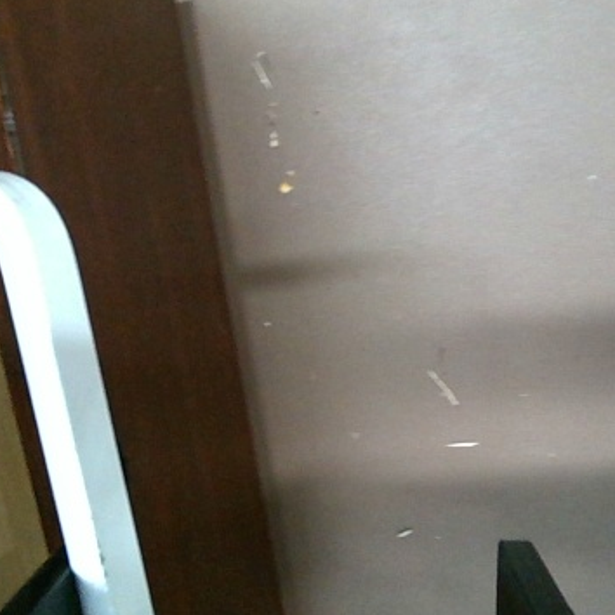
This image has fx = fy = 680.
Aligning the claw with the handle at <42, 383> in the tool frame takes 4.6 cm to the left and 5.0 cm up.
Along the camera's viewing axis, the handle at <42, 383> is 12.6 cm out.
